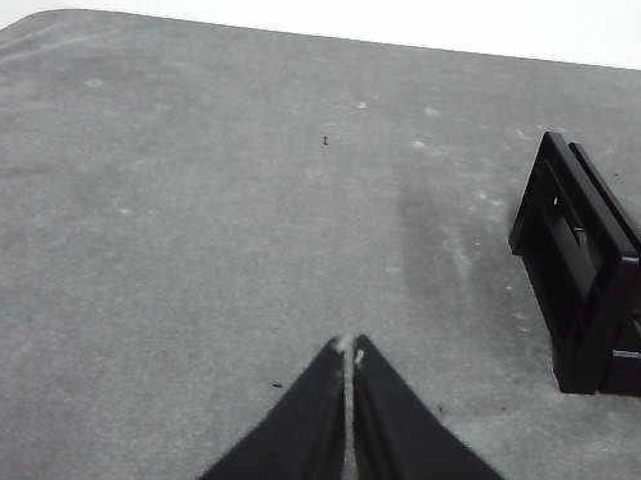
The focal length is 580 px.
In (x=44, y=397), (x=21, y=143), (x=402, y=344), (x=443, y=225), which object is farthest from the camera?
(x=21, y=143)

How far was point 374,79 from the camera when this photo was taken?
59.4 cm

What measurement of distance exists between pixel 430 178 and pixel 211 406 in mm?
248

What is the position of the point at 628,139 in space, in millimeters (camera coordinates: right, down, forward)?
(282, -92, 516)

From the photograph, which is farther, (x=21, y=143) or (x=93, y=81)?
(x=93, y=81)

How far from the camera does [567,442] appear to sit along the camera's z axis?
9.78 inches

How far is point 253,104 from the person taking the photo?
1.695ft

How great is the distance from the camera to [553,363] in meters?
0.285

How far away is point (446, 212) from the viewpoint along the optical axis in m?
0.392

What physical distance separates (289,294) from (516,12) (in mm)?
510

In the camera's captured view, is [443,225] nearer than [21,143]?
Yes

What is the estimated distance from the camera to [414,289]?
0.324 meters

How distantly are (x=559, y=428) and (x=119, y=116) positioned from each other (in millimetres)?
391

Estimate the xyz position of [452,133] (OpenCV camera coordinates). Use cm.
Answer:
(11.5, -9.3, 49.7)

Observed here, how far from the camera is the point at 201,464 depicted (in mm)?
231

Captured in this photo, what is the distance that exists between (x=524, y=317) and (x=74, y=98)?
40.0 cm

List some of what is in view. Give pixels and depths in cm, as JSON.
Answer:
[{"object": "black dish rack", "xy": [627, 280], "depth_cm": 23.0}]

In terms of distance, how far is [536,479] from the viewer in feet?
0.765
